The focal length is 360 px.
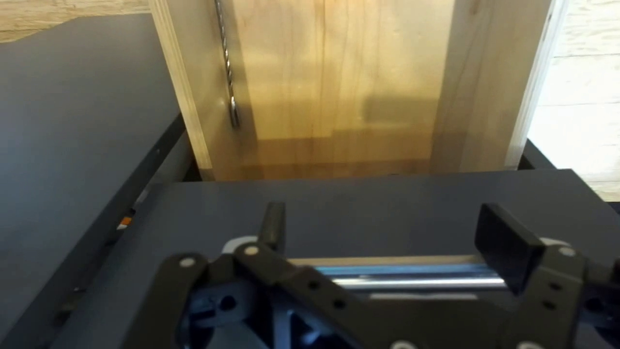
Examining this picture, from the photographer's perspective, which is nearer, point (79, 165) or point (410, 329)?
point (410, 329)

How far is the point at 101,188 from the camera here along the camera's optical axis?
0.802 feet

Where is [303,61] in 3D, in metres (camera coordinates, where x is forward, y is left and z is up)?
(0.337, 0.008, 0.108)

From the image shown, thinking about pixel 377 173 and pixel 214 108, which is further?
pixel 377 173

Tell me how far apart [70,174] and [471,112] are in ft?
1.15

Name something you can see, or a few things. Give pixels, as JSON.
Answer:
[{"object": "steel handle", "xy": [407, 281]}]

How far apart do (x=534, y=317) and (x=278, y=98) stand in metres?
0.31

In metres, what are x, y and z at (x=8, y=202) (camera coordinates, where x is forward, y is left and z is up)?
(0.238, 0.203, -0.018)

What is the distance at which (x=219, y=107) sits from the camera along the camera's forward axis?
1.084ft

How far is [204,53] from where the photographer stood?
0.962 feet

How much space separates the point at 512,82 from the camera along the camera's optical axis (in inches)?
10.81

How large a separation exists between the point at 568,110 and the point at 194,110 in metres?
1.05

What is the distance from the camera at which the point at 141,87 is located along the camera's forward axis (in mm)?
412

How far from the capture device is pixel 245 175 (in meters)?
0.41

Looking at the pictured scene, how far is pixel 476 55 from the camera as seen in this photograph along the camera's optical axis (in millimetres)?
325

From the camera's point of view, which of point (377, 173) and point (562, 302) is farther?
point (377, 173)

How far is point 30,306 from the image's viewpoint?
6.67 inches

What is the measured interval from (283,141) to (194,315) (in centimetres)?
29.9
